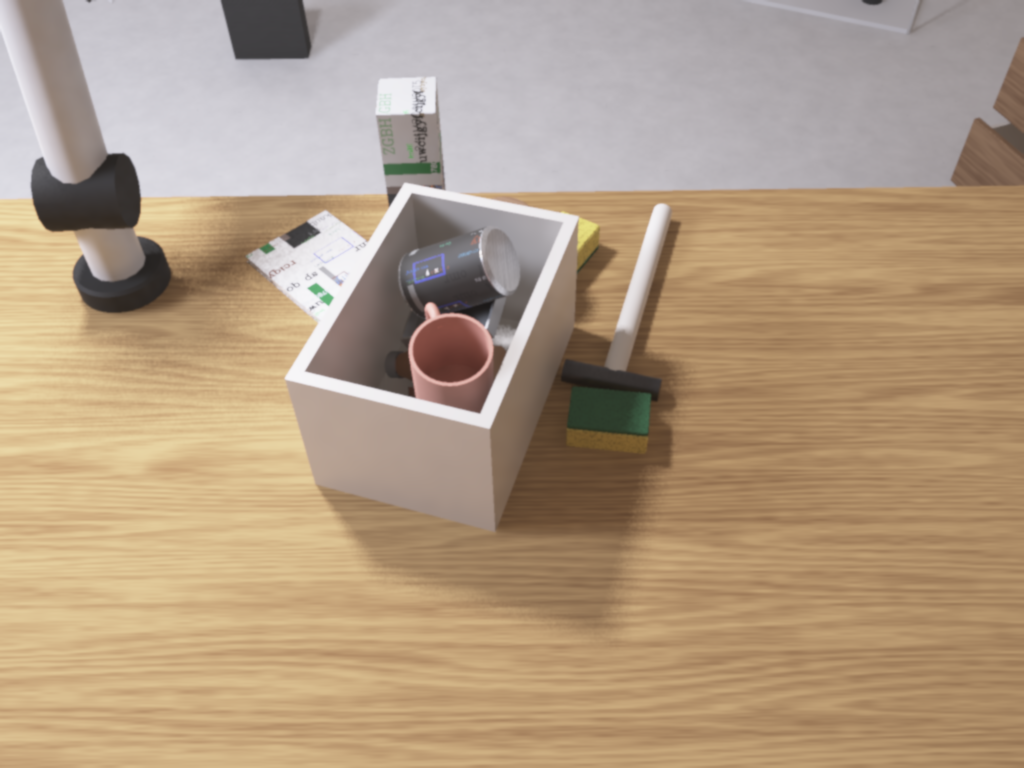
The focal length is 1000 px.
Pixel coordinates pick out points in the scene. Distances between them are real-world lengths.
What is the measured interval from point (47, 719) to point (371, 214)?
72.6 cm

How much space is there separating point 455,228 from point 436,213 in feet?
0.089

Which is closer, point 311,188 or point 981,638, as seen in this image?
point 981,638

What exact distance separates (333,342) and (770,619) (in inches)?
19.56

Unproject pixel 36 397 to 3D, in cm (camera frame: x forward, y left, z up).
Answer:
(113.9, 54.2, -1.5)

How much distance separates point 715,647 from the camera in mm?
928

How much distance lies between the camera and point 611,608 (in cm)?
95.5

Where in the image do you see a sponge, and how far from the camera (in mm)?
(608, 420), 1057 mm

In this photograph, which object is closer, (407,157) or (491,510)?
(491,510)

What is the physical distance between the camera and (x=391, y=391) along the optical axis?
1132mm

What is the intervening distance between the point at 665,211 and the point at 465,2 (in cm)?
187.2

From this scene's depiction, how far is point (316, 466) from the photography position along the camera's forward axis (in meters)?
1.026

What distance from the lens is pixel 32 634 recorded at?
948mm

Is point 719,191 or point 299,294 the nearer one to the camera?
point 299,294

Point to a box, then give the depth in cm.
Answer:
(410, 134), 116.6 cm

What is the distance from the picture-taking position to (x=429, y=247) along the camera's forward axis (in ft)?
3.433

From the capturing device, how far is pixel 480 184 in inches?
93.00

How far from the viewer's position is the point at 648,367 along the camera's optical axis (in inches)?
45.41

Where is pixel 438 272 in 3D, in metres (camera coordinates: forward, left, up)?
(1.022, 0.075, 0.114)
